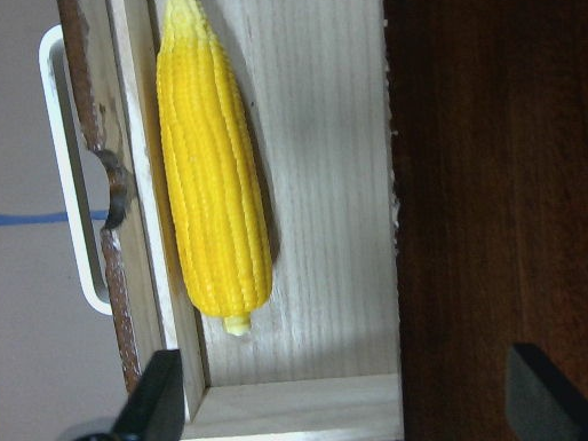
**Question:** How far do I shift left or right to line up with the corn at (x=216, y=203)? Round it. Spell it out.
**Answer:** left by six centimetres

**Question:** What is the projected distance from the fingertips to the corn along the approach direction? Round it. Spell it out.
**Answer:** twelve centimetres

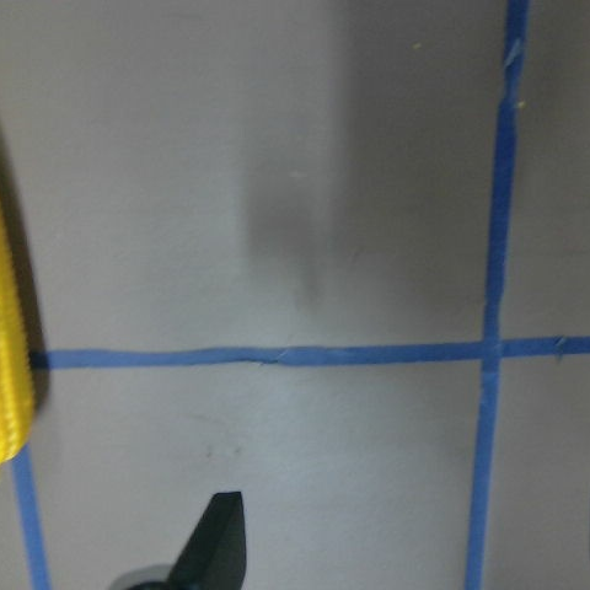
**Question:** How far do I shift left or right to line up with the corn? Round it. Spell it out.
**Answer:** left by eighteen centimetres

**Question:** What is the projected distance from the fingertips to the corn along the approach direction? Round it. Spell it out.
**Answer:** ten centimetres

